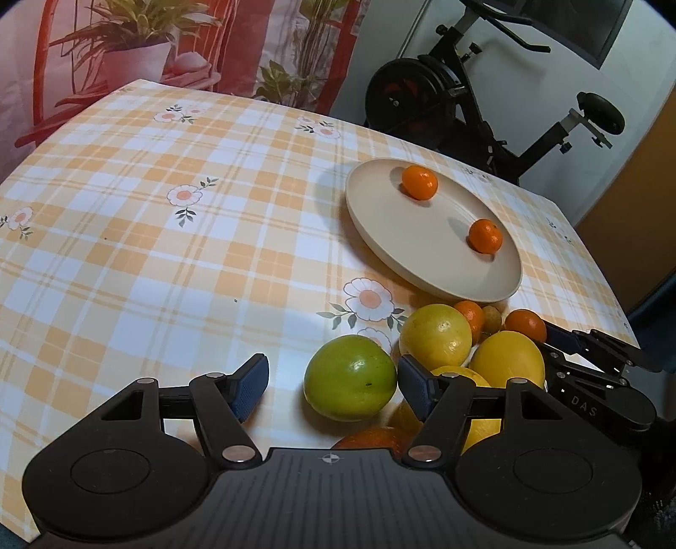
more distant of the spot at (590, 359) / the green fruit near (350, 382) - The spot at (590, 359).
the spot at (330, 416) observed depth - 0.140 m.
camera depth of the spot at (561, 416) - 0.063 m.
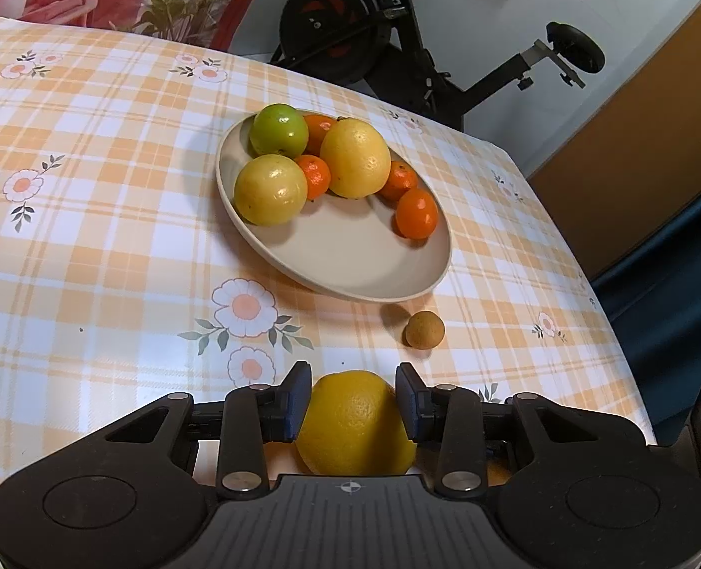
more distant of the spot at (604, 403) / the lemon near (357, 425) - The spot at (604, 403).
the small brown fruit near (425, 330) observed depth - 0.239 m.
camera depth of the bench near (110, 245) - 0.183 m.
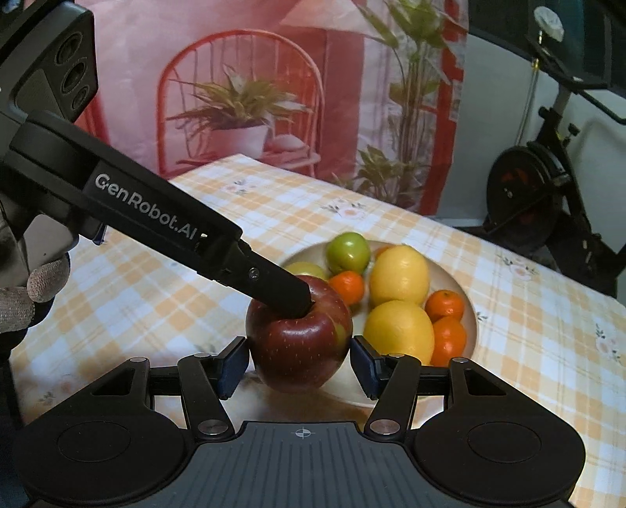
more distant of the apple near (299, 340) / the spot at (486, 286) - The spot at (486, 286).
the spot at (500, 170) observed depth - 1.053 m.
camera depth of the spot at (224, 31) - 0.457 m.
